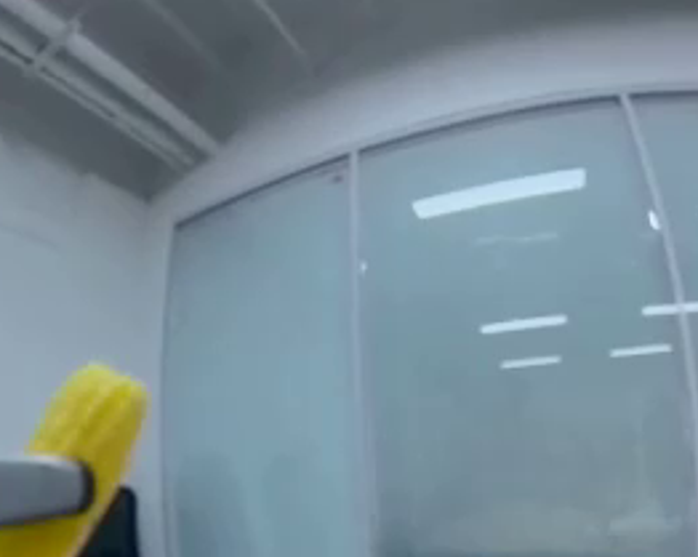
### From where this photo was taken, how far away is point [435, 241]? In feet, please. No need to be exact.
It's roughly 5 feet from the lens.

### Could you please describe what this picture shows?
The picture looks up at large frosted glass panels beside a white wall, with pipes along the ceiling and a yellow object held at the lower left.

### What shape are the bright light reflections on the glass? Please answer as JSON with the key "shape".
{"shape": "long, thin rectangles"}

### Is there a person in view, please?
No, nobody is visible.

